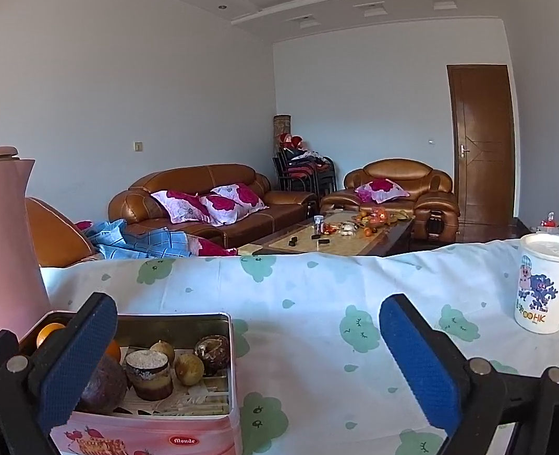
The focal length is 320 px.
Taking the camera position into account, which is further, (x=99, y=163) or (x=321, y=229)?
(x=99, y=163)

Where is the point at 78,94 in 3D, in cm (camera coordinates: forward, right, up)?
(211.1, -165.2, 108.4)

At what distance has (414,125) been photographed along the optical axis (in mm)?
3869

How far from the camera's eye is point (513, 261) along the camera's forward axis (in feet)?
1.213

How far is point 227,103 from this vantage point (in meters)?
3.750

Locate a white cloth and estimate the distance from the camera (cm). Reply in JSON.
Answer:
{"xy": [348, 366], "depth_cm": 28.4}

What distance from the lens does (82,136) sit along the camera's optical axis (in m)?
2.205

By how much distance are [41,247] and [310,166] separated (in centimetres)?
349.4

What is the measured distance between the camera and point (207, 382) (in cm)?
26.1

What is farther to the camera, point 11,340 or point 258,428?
point 258,428

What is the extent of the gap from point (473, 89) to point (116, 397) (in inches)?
181.49

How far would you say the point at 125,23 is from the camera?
7.760ft

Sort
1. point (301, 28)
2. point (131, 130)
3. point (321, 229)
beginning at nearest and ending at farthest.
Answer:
point (321, 229)
point (131, 130)
point (301, 28)

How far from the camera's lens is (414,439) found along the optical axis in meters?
0.182

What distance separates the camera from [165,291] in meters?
0.369

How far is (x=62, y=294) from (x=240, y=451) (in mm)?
327

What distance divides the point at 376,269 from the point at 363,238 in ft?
4.991

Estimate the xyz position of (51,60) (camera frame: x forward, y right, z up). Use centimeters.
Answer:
(182.4, -180.6, 131.9)

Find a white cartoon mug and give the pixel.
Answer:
(548, 285)
